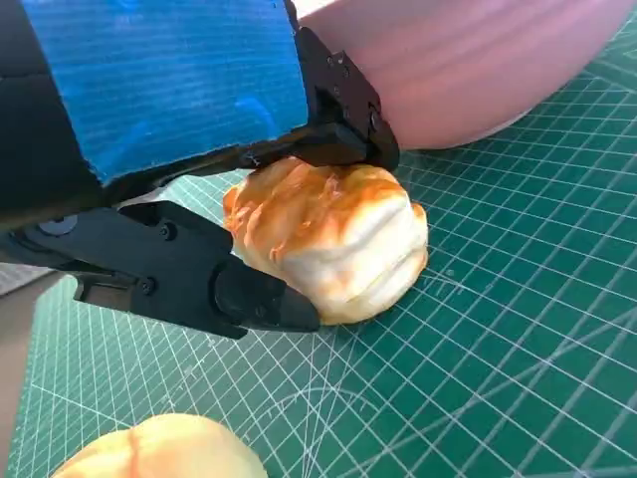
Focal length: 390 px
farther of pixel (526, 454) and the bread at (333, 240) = the bread at (333, 240)
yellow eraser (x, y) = not in the image
